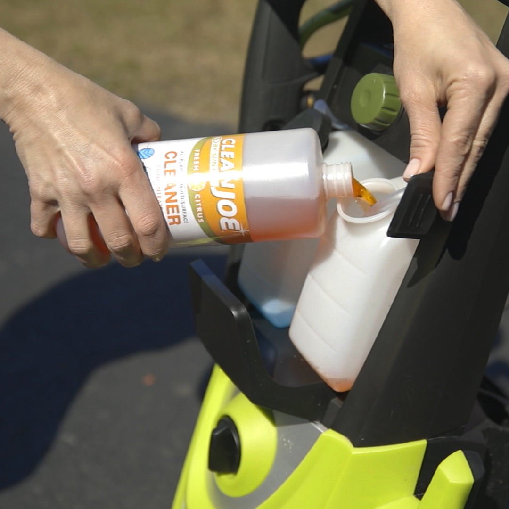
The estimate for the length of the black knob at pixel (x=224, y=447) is 46 mm.
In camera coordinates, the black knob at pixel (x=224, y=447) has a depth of 806 mm.
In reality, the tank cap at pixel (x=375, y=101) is 43 mm wide.
